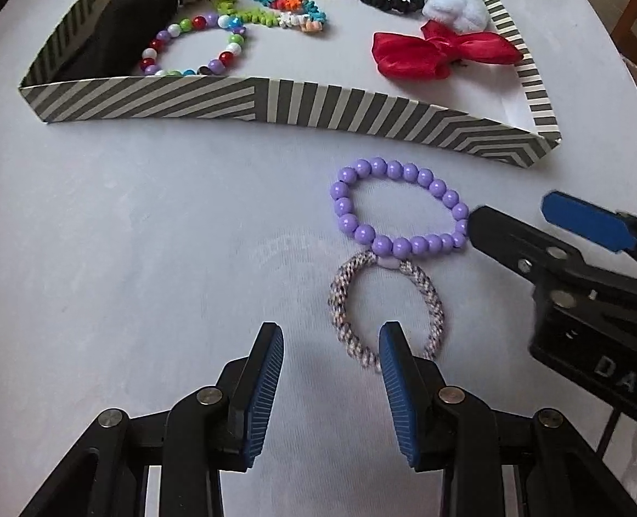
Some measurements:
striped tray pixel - (x=277, y=105)
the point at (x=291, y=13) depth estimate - 19 cm
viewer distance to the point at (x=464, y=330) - 16 cm
